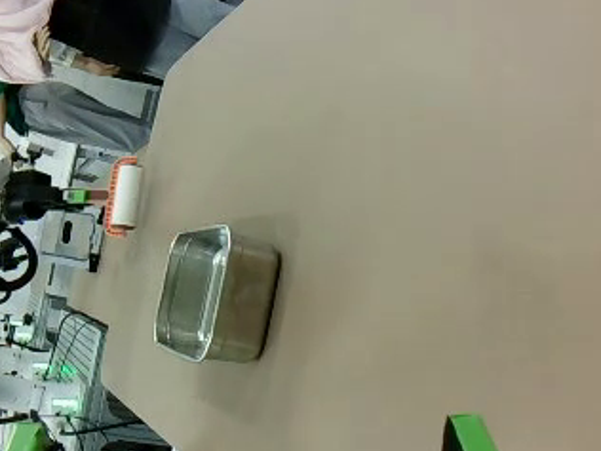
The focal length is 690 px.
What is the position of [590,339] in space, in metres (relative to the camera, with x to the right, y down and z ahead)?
(0.139, 0.053, 0.308)

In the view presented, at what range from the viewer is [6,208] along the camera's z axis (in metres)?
1.179

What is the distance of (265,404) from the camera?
0.585 metres

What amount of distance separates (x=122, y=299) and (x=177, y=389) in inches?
15.14

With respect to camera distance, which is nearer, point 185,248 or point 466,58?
point 466,58

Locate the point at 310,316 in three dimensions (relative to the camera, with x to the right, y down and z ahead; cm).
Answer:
(0.9, 7.3, 55.1)

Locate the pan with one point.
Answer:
[213, 295]

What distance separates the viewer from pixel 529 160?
0.376m

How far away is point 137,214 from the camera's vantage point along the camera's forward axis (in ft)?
3.820

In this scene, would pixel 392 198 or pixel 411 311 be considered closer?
pixel 411 311

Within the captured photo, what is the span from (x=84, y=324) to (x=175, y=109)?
65.67 inches

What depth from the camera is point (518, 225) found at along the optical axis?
37.2cm

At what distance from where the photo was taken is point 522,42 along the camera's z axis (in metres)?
0.402

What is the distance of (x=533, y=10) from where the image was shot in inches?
15.66

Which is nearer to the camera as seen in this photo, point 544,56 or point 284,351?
point 544,56

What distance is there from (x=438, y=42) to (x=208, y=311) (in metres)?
0.383

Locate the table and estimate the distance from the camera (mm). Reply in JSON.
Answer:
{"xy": [563, 130], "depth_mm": 356}

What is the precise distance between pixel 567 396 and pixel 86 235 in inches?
101.57

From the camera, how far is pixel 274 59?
77.1 centimetres
